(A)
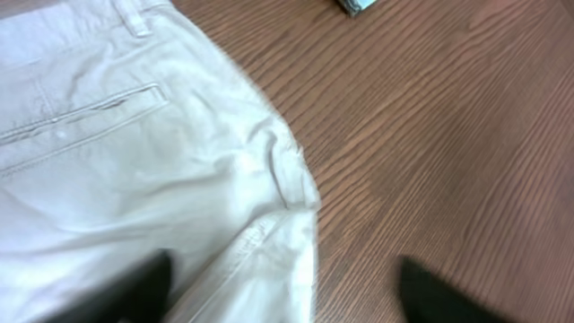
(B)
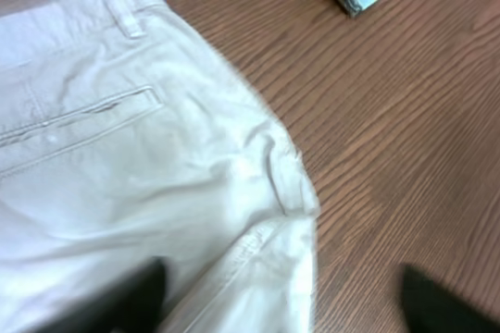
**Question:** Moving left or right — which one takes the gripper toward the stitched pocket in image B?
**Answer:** Left

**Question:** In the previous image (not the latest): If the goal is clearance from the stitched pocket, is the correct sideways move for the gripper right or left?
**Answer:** Right

